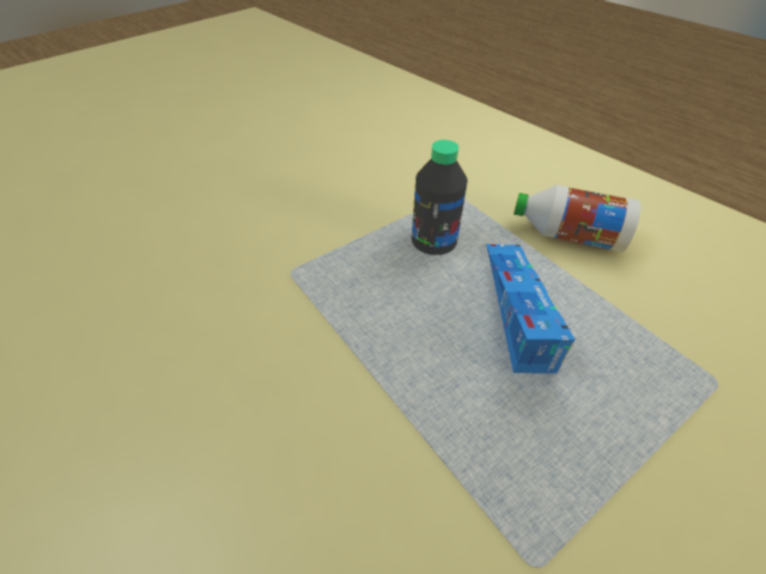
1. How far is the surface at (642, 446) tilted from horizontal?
~0 deg.
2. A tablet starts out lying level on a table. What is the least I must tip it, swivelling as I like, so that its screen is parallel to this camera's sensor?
~43 deg.
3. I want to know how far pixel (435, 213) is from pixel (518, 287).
~13 cm.
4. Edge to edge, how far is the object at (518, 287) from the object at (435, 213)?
~4 cm.
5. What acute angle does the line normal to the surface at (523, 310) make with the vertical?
~17 deg.
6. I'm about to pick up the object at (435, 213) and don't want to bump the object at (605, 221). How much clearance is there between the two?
~8 cm.
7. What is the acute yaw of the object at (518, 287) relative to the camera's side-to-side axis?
~89 deg.
